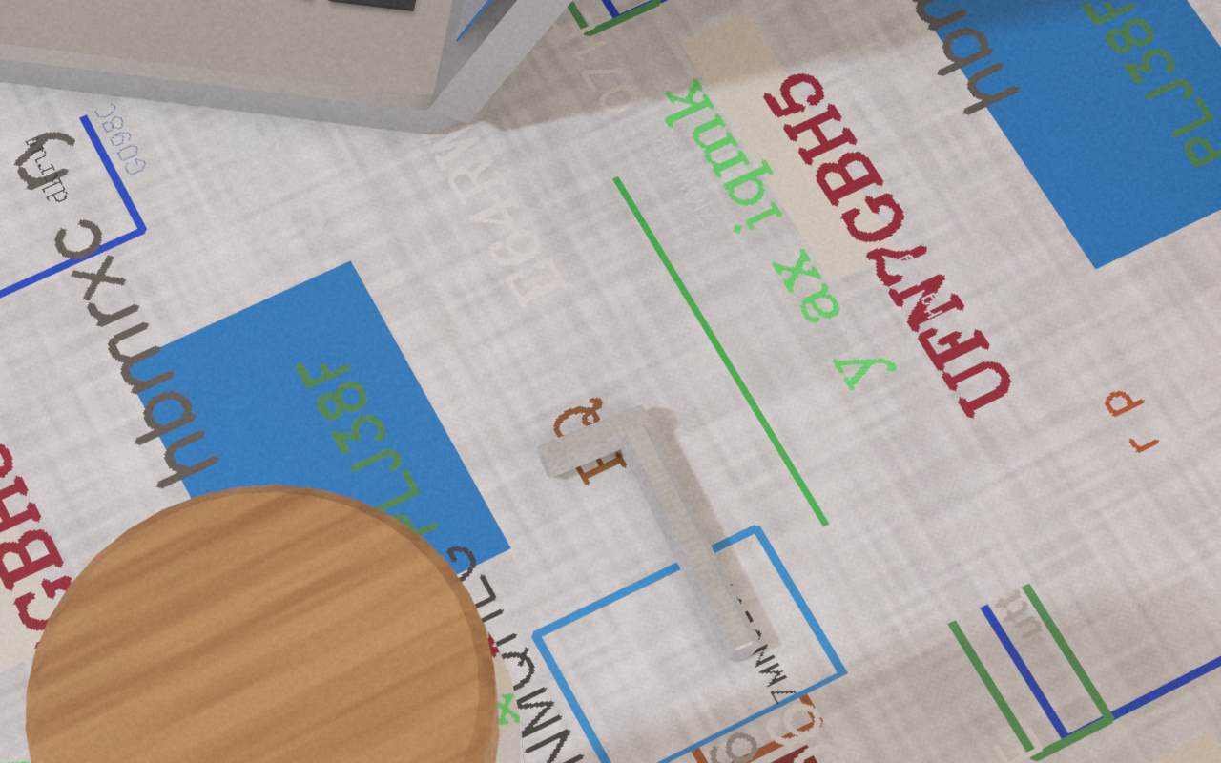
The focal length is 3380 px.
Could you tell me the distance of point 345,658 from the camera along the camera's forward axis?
0.423 meters

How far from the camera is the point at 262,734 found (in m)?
0.419

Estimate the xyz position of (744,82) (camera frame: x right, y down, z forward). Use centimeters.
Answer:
(2.5, -5.6, 63.2)

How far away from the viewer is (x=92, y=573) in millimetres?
429

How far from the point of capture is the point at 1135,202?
0.619 meters

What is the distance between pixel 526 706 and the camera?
575 mm

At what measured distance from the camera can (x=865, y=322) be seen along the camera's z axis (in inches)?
23.94

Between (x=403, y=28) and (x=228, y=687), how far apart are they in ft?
0.746

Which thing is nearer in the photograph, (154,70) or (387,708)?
(387,708)

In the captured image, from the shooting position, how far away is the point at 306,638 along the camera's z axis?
424mm

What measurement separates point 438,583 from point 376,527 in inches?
0.44

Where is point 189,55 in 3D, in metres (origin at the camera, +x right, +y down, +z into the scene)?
(-0.077, -0.060, 0.622)

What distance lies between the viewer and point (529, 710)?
57.5 cm

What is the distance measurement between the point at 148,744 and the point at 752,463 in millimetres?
198

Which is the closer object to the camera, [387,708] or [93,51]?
[387,708]

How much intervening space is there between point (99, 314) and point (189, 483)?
38mm

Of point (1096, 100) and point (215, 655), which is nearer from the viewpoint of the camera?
point (215, 655)

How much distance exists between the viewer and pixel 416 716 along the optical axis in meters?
0.419

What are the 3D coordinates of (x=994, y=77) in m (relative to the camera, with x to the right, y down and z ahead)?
(0.072, -0.057, 0.631)

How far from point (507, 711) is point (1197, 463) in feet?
0.643

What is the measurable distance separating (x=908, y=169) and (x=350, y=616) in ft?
0.742
